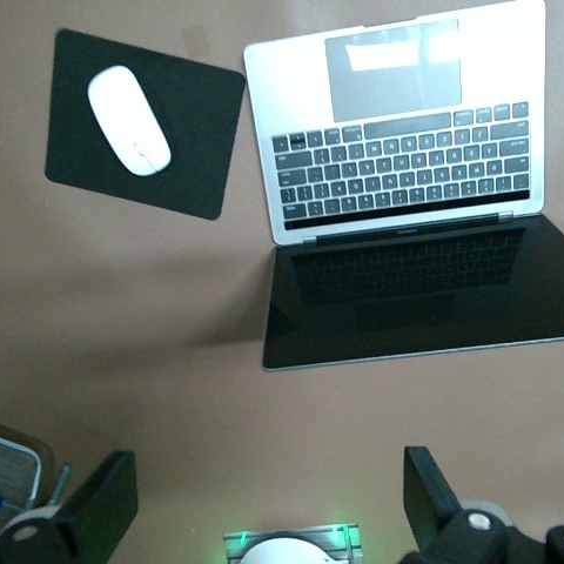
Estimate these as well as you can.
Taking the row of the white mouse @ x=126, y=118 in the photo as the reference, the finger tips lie below it.
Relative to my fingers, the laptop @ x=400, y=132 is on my right.
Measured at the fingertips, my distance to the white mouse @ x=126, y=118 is 43.2 cm.
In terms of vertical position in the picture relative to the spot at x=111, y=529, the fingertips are further up.
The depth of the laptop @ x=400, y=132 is 48.5 cm.
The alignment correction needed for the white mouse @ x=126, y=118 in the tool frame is 17.5 cm left and 21.2 cm up.
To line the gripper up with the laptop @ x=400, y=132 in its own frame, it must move 19.9 cm up.
